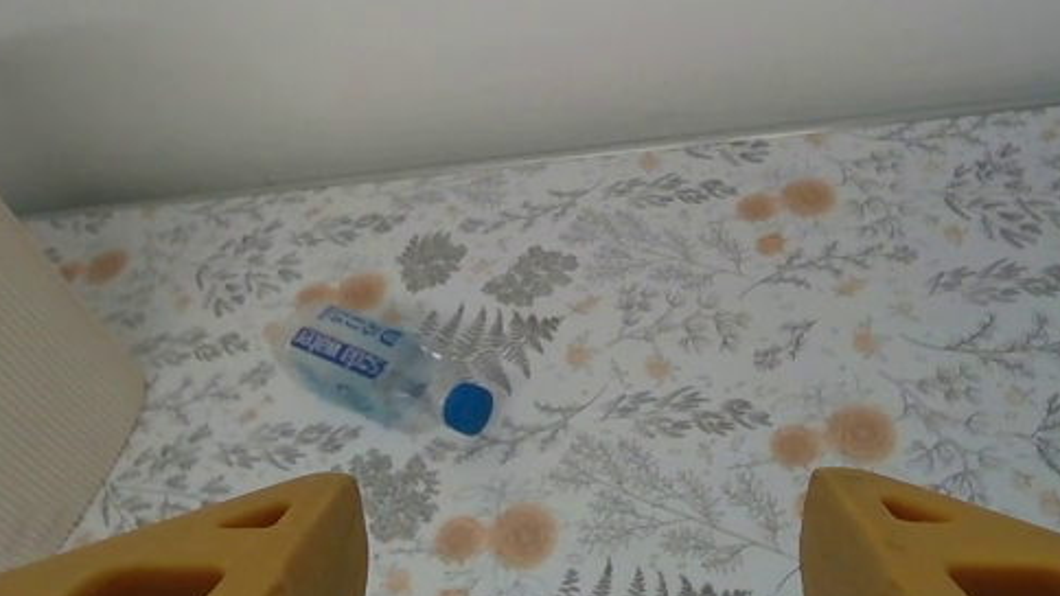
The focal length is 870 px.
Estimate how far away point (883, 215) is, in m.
0.643
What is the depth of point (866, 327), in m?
0.580
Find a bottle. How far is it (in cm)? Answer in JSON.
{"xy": [364, 367], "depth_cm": 56.4}
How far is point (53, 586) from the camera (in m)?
0.068
